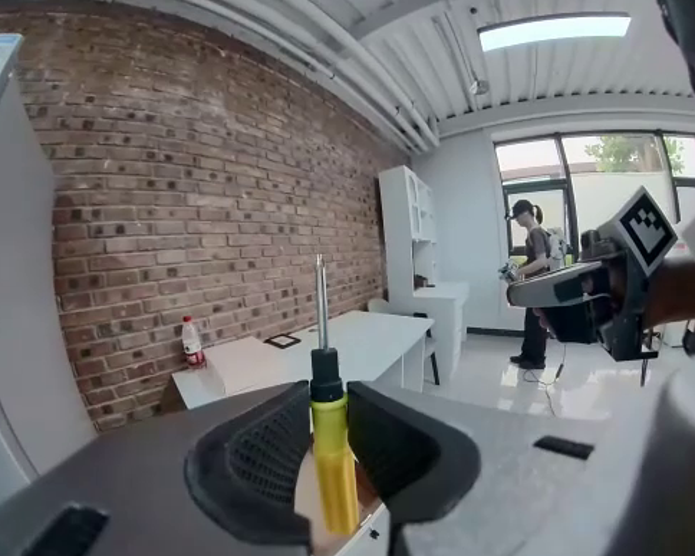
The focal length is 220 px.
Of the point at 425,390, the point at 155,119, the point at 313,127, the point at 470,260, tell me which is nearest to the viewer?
the point at 155,119

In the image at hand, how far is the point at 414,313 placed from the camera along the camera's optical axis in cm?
190.0

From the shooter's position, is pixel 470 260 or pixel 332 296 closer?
pixel 332 296

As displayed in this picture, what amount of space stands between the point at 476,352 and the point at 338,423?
8.947ft

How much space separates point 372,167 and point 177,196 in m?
1.764

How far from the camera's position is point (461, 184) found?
2.666 metres

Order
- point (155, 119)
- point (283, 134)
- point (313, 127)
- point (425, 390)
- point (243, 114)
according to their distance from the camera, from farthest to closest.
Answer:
1. point (425, 390)
2. point (313, 127)
3. point (283, 134)
4. point (243, 114)
5. point (155, 119)

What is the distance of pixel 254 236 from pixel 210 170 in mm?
379

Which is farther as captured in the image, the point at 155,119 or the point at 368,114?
the point at 368,114

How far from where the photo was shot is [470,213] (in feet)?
8.713

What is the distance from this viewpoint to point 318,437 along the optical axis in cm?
9.6

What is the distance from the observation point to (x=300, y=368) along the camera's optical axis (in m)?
0.781

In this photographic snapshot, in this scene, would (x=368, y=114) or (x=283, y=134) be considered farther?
(x=368, y=114)

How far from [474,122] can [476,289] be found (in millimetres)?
2252

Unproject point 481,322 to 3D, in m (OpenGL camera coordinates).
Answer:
(1.832, -0.599, -2.700)

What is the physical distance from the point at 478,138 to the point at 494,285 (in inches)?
78.12

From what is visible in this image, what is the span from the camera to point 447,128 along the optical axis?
2.565 m

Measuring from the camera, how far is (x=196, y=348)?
0.701 meters

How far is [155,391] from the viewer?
0.603 meters

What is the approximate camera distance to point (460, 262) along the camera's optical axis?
2.792 m

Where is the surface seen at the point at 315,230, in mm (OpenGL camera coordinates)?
(-204, 305, -1349)

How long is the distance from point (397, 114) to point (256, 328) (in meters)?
2.299

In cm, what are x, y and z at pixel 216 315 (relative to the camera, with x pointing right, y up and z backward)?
(-57.5, -16.6, -83.8)
